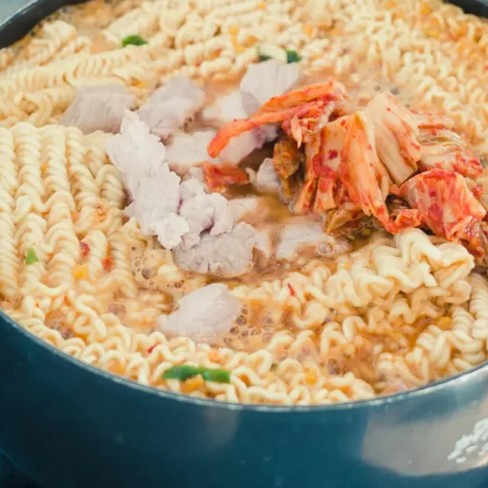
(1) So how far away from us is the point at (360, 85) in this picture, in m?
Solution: ~0.617 m
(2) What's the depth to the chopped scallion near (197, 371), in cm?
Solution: ~48.5 cm
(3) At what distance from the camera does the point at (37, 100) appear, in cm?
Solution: ~58.8 cm
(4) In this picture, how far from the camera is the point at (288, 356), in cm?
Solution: ~50.4 cm
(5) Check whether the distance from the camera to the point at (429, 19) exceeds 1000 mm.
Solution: No
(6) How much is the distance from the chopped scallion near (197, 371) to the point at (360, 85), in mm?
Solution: ~183 mm
